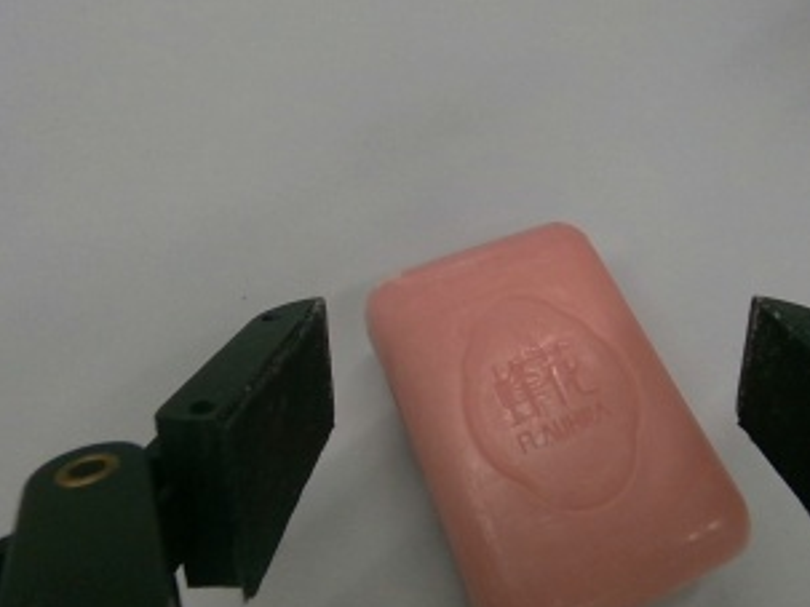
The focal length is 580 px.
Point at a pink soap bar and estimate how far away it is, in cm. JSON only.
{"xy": [592, 509], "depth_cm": 9.8}
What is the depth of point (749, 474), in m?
0.13
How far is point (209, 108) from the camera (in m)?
0.18
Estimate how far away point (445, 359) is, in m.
0.11
